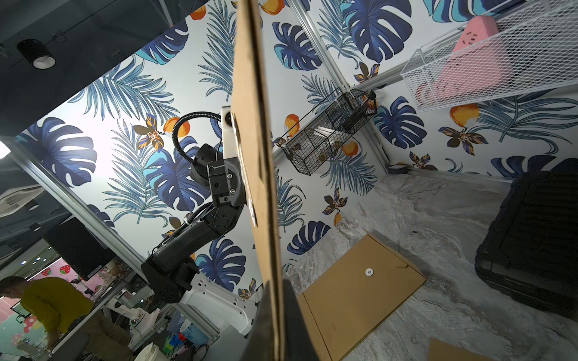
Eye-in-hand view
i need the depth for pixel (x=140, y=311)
1.199 meters
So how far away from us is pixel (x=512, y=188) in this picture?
0.468 meters
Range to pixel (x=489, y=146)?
0.581 meters
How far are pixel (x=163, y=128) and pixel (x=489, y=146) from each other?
1.029 meters
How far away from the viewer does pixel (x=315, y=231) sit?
0.945 meters
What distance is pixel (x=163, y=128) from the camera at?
0.717 meters
